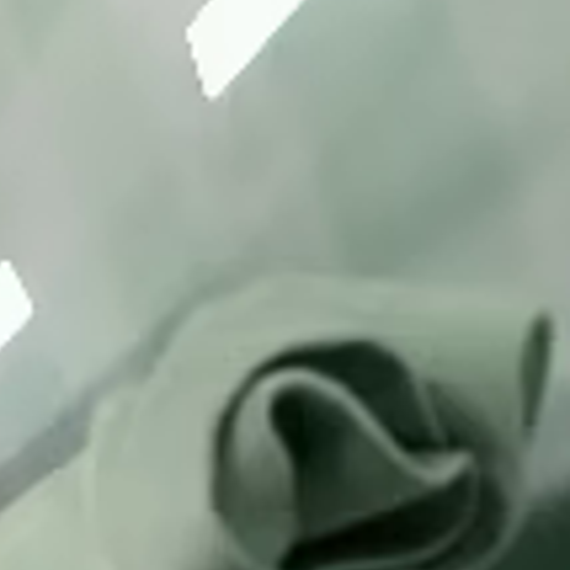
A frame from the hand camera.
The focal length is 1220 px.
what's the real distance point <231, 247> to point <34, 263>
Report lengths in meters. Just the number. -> 0.087
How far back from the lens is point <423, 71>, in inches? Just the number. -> 6.9
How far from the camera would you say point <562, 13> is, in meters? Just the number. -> 0.154
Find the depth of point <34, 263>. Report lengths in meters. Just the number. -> 0.294
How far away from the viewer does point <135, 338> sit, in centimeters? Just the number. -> 25.9
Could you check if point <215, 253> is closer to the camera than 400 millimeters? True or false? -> True
